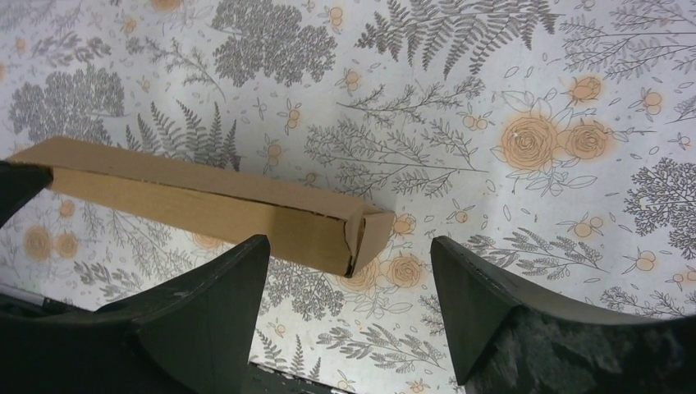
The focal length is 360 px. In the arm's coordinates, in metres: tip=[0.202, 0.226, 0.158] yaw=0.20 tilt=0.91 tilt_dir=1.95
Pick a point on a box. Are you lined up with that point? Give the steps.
Box: at (327, 230)
Going straight down, the gripper lands at: (368, 236)
Gap right in the picture ≈ -0.017 m
Gap up in the picture ≈ 0.006 m
Picture right, in the arm's axes = (cos(yaw), sin(yaw)) = (cos(0.20), sin(0.20)) = (0.980, 0.199)
Picture up, in the arm's axes = (-sin(yaw), cos(yaw)) = (-0.199, 0.980)
Move = gap right · picture right + gap up · picture up = -0.017 · (0.980, 0.199) + 0.006 · (-0.199, 0.980) = (-0.018, 0.002) m
Target = tip + move = (0.202, 0.226) + (-0.018, 0.002) = (0.184, 0.228) m
Distance to move = √((-0.018)² + 0.002²) = 0.018 m
Lined up (within 0.02 m)? 0.018 < 0.02, so yes
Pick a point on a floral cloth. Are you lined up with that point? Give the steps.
Floral cloth: at (492, 114)
Going straight down, the gripper lands at: (368, 236)
Gap right in the picture ≈ 0.078 m
Gap up in the picture ≈ 0.089 m
Picture right, in the arm's axes = (cos(yaw), sin(yaw)) = (cos(0.20), sin(0.20)) = (0.980, 0.199)
Picture up, in the arm's axes = (-sin(yaw), cos(yaw)) = (-0.199, 0.980)
Move = gap right · picture right + gap up · picture up = 0.078 · (0.980, 0.199) + 0.089 · (-0.199, 0.980) = (0.059, 0.103) m
Target = tip + move = (0.202, 0.226) + (0.059, 0.103) = (0.261, 0.329) m
Distance to move = √(0.059² + 0.103²) = 0.119 m
Lined up (within 0.02 m)? 0.119 ≥ 0.02, so no
